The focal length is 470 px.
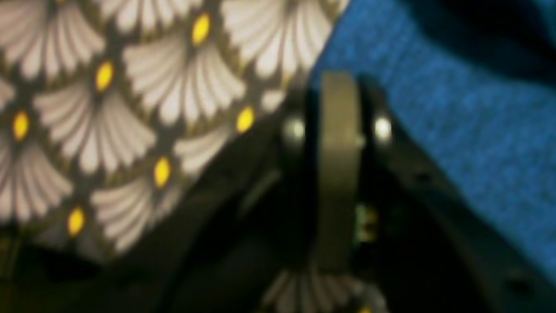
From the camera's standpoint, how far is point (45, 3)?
131 millimetres

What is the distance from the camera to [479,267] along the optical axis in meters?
0.063

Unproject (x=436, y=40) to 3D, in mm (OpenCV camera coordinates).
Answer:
(42, -31, 120)

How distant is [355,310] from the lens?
126 millimetres

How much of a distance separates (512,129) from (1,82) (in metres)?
0.136

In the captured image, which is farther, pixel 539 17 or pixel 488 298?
pixel 539 17

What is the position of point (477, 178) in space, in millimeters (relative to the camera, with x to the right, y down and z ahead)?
(51, 6, 117)

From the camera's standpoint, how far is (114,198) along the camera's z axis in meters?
0.131

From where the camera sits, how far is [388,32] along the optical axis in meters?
0.121

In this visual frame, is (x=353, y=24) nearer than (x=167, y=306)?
No

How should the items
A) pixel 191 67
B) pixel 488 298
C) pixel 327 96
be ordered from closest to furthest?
pixel 488 298
pixel 327 96
pixel 191 67

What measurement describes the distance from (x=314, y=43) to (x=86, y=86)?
6.2cm

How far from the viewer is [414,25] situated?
4.73 inches

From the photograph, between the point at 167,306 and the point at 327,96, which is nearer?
the point at 167,306

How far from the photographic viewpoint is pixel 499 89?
0.117 m

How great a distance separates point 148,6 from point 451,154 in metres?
0.089

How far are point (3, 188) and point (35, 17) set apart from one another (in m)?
0.047

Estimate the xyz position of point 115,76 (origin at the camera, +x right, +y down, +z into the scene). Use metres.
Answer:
(-0.043, -0.022, 0.130)

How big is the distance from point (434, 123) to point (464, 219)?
0.170 feet

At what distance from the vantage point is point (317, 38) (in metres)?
0.122

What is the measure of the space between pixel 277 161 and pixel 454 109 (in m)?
0.055

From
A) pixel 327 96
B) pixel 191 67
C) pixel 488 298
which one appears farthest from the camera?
pixel 191 67

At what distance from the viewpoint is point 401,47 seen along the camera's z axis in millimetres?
121
